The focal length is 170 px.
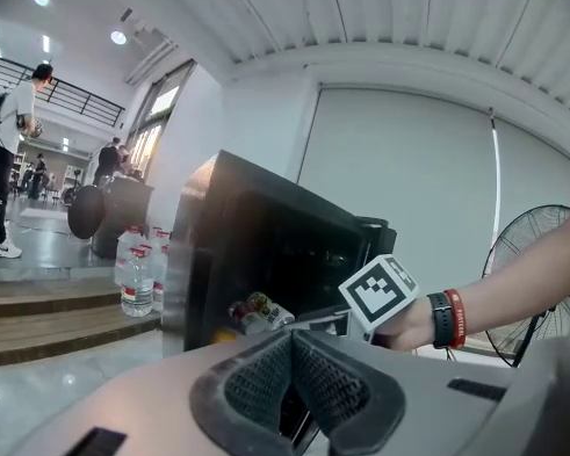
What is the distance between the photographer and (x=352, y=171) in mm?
1559

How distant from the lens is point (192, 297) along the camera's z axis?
0.20 metres

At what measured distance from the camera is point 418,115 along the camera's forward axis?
1.35 metres

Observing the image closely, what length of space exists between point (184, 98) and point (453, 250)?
14.304 ft

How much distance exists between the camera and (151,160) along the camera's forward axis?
10.888ft

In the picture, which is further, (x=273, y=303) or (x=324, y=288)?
(x=273, y=303)

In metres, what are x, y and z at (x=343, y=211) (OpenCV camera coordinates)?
(0.121, -0.035, 0.357)

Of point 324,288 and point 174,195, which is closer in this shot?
point 324,288

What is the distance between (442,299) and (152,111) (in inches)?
251.77

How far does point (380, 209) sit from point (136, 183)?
2580 millimetres

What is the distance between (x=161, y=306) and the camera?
4.168 feet

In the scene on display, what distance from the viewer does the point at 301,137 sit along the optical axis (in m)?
1.67

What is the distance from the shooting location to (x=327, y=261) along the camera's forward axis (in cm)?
46.5

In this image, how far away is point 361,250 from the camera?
1.378ft

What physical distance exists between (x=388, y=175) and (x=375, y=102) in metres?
0.87

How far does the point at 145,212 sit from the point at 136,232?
0.57m

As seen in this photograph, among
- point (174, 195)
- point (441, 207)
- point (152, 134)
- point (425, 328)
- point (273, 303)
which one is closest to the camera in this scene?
point (425, 328)

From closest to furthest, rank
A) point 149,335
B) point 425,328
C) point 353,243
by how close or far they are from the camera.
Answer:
1. point 425,328
2. point 353,243
3. point 149,335

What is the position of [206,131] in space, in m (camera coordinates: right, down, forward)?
(-1.047, -1.299, 2.119)

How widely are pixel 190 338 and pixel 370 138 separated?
193.4 centimetres

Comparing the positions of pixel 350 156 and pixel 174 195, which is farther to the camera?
pixel 174 195

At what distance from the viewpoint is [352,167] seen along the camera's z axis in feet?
5.13

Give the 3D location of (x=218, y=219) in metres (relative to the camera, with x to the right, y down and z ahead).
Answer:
(-0.080, -0.011, 0.208)
